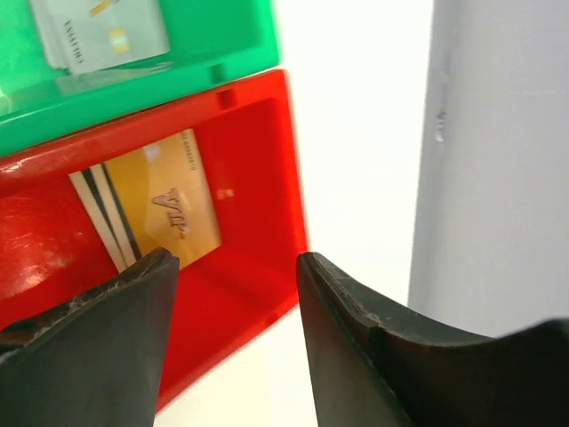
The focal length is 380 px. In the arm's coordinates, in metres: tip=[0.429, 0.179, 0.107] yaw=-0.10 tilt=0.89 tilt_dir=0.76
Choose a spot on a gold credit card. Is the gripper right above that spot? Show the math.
Gold credit card: pixel (144, 195)
Where the gripper would land: (142, 215)
Error right in the image ~ 0.001 m
Error up in the image ~ 0.011 m
Image right, in the arm's axes = (cos(yaw), sin(yaw)) = (cos(-0.10), sin(-0.10)) = (0.995, -0.100)
Image up, in the arm's axes = (-sin(yaw), cos(yaw)) = (0.100, 0.995)
Move = error right * image right + error up * image up = 0.001 * (0.995, -0.100) + 0.011 * (0.100, 0.995) = (0.002, 0.011) m
Goal = tip + move = (0.429, 0.179) + (0.002, 0.011) = (0.431, 0.190) m
Distance to move = sqrt(0.002**2 + 0.011**2) = 0.011 m
Lined up (within 0.02 m)? 0.011 < 0.02, so yes
